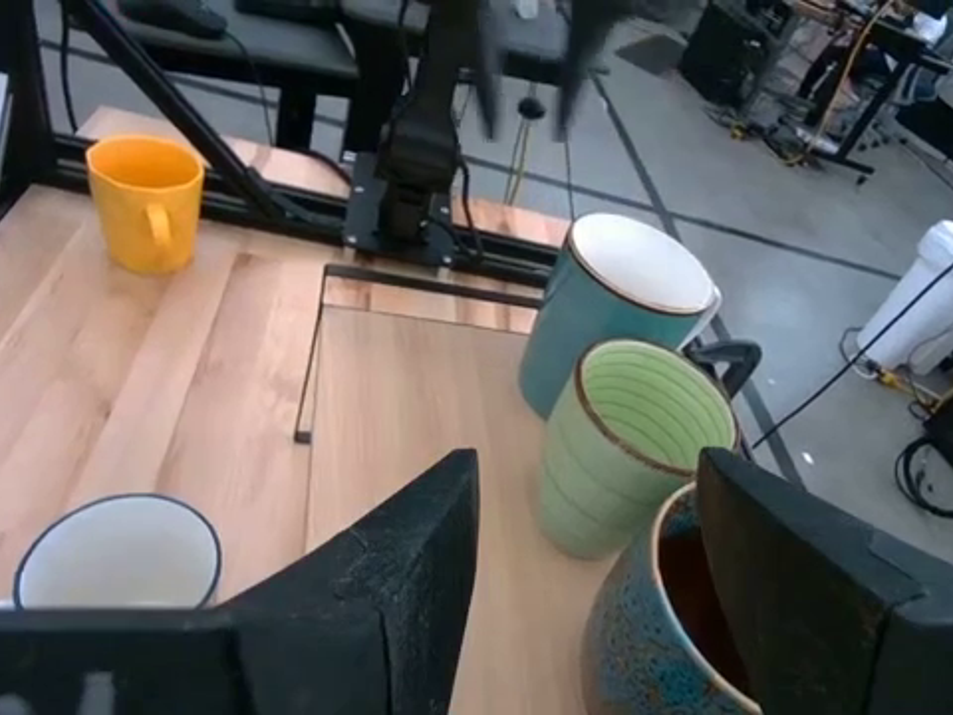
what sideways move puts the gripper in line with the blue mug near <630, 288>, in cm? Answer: That's 4 cm right.
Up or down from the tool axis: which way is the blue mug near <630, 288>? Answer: You'd move down.
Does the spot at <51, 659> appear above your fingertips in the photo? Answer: No.
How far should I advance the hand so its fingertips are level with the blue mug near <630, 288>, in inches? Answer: It's 10 in.
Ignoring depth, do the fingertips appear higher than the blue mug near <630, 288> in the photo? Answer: No.
